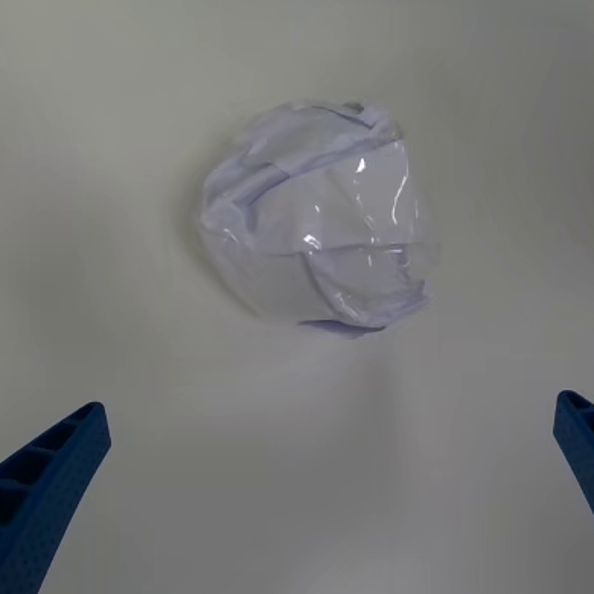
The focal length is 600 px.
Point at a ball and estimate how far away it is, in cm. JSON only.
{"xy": [317, 220], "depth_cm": 17.2}
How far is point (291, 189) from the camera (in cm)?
17.3
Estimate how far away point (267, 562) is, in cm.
20.2
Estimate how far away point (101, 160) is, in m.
0.229
